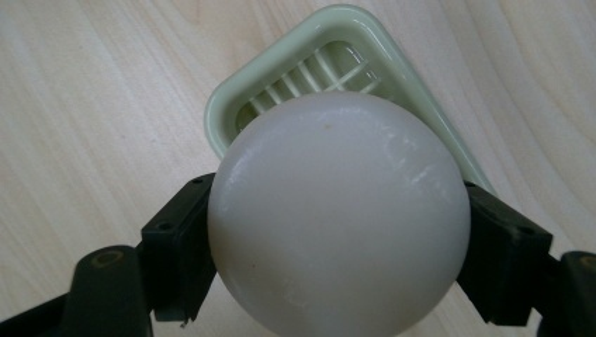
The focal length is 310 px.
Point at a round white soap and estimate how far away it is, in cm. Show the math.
Location: (340, 207)
Edges: (208, 214), (468, 214)
Size in pixels = 468 - 208 = 260 px
Actual size: about 6.4 cm
Distance from the camera = focal length * actual size / size in pixels = 310 * 6.4 / 260 = 7.6 cm
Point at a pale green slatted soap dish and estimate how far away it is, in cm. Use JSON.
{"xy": [338, 52], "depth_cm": 12.6}
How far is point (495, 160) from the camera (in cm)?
15.0
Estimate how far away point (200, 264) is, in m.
0.076
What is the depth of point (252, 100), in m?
0.131
